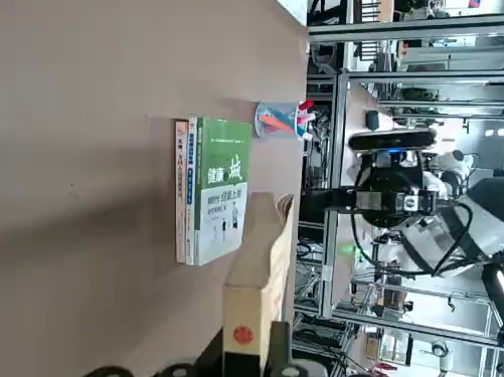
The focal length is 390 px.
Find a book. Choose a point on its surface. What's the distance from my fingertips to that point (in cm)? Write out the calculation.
Where the fingertips would meet: pixel (254, 342), depth: about 15.6 cm
Book: pixel (223, 145), depth: about 66.3 cm
Forward = object depth - fingertip depth = 66.3 - 15.6 = 50.7 cm
Right of the fingertips: about -7.9 cm
Down from the fingertips: about -17.0 cm
Total distance = sqrt(forward^2 + right^2 + down^2) = sqrt(50.7^2 + (-7.9)^2 + (-17.0)^2) = 54.1 cm
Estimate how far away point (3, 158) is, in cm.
36.1
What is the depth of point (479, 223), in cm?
51.4
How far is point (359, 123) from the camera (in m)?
2.215
